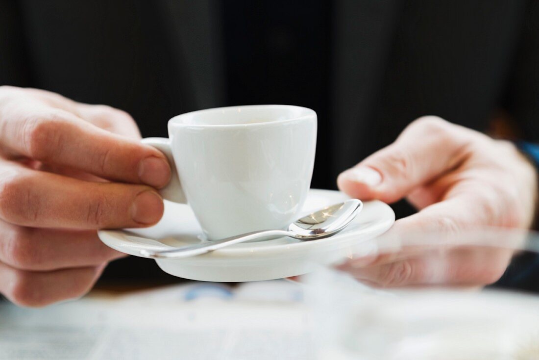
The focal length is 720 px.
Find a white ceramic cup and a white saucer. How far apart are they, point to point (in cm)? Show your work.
White ceramic cup: pixel (241, 165), depth: about 30.4 cm
White saucer: pixel (251, 252), depth: about 27.0 cm
Difference across the image: about 3.4 cm
Depth difference = 30.4 - 27.0 = 3.4 cm
Straight-line distance = sqrt(difference across the image^2 + depth difference^2) = sqrt(3.4^2 + 3.4^2) = 4.8 cm
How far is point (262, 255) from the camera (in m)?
0.268
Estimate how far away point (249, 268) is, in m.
0.276
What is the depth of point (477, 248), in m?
0.322
